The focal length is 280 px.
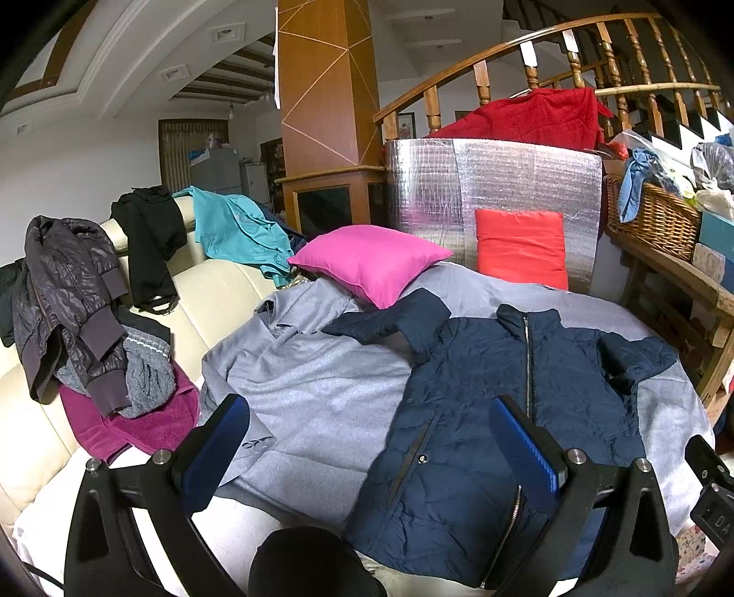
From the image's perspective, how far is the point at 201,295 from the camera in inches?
26.10

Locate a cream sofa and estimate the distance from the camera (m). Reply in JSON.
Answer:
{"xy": [220, 294], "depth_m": 0.710}

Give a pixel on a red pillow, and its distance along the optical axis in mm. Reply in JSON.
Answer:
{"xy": [521, 246], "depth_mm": 1001}

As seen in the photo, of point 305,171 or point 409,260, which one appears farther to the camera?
point 305,171

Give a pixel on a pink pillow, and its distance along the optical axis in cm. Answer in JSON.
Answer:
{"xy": [367, 262], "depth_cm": 79.4}

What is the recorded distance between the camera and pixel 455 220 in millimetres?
1205

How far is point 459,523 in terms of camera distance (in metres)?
0.277

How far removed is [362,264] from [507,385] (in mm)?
502

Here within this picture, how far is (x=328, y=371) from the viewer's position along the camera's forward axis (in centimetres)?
59.1

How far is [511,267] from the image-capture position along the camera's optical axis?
99.3 cm

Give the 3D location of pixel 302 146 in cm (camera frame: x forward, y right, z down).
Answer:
(107.3, -29.0, -74.6)

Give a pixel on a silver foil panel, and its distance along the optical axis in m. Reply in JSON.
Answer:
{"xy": [505, 184], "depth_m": 1.035}

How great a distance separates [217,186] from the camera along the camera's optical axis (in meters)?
3.444

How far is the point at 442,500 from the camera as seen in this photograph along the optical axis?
0.992 ft

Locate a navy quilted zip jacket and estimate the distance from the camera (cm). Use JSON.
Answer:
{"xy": [469, 406], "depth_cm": 43.2}

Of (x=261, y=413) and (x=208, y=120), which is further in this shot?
(x=208, y=120)

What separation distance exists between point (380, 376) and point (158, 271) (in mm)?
591

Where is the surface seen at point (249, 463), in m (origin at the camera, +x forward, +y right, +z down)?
(0.393, -0.195, 0.246)

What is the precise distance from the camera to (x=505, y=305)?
2.219 ft

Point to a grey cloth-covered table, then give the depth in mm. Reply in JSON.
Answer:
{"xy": [321, 395], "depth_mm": 523}

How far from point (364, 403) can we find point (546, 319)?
48.3 centimetres

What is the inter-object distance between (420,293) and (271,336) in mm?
400

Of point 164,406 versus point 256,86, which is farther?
point 256,86
